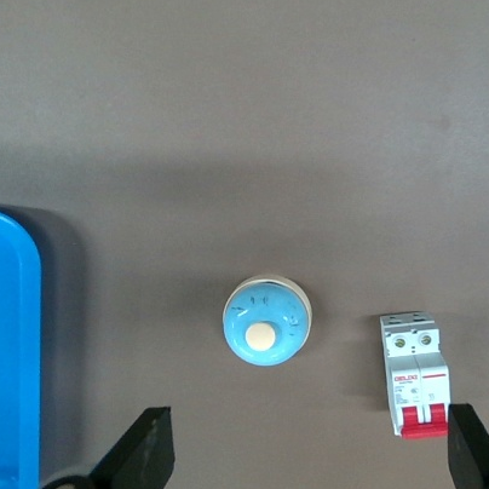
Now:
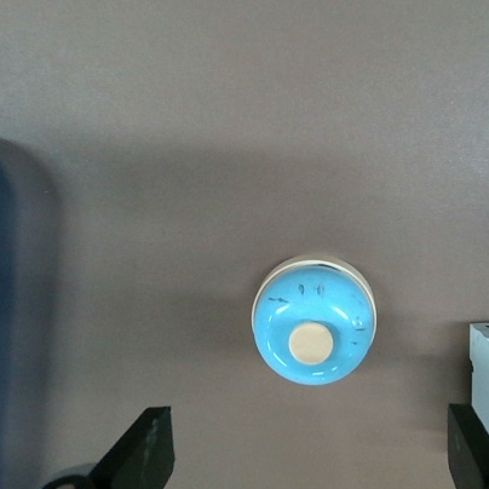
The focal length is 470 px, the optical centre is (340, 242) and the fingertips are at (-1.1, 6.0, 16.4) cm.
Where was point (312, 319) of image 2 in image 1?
[261, 320]
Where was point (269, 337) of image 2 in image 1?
[233, 333]
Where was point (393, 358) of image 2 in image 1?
[328, 343]
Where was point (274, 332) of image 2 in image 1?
[236, 330]
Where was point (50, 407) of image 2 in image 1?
[85, 398]
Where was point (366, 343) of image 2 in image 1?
[302, 333]
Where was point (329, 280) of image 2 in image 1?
[272, 292]
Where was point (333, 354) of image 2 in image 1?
[276, 343]
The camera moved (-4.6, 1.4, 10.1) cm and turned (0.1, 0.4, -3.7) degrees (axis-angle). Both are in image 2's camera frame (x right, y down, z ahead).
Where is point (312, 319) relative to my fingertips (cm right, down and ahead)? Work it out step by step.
Same point in image 1: (261, 320)
Lens distortion: small
Corrected for the turn = (261, 320) rotated by (-0.1, -0.4, 3.7) degrees = (253, 316)
Disparity in x = 253 - 312 = -59 px
Pixels from centre = 253 - 340 = -87 px
Depth = (focal length * move right - pixels from centre * move ahead) / disparity = (470 * (-4.6) - (-87) * 10.1) / (-59) = (-2162 - (-878.7)) / (-59) = -1283.3 / (-59) = 21.8 cm
Right of the camera = (x - centre x) * depth / focal length = (312 - 340) * 21.8 / 470 = -1.3 cm
Down from the camera = (y - centre y) * depth / focal length = (319 - 242) * 21.8 / 470 = 3.6 cm
Offset = (right, down, depth) - fingertips = (-1.3, 3.6, 21.8) - (-1.1, 6.0, 16.4) = (-0.2, -2.4, 5.4) cm
Between the fingers? no
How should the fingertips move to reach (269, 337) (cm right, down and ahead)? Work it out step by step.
Same point in image 1: (233, 333)
Lens distortion: small
Corrected for the turn = (233, 333) rotated by (-0.1, -0.4, 3.7) degrees = (224, 327)
Disparity in x = 224 - 269 = -45 px
Pixels from centre = 224 - 340 = -116 px
Depth = (focal length * move right - pixels from centre * move ahead) / disparity = (470 * (-4.6) - (-116) * 10.1) / (-45) = (-2162 - (-1171.6)) / (-45) = -990.4 / (-45) = 22.0 cm
Right of the camera = (x - centre x) * depth / focal length = (269 - 340) * 22.0 / 470 = -3.3 cm
Down from the camera = (y - centre y) * depth / focal length = (337 - 242) * 22.0 / 470 = 4.4 cm
Offset = (right, down, depth) - fingertips = (-3.3, 4.4, 22.0) - (-1.1, 6.0, 16.4) = (-2.2, -1.6, 5.6) cm
Between the fingers? no
